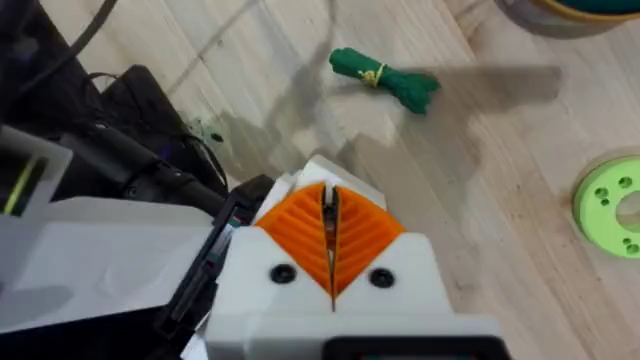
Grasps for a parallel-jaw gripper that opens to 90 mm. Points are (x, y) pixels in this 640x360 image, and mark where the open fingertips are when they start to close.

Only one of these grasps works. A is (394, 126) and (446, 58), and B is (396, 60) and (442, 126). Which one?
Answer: A

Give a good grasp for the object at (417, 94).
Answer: [[372, 101], [394, 55]]

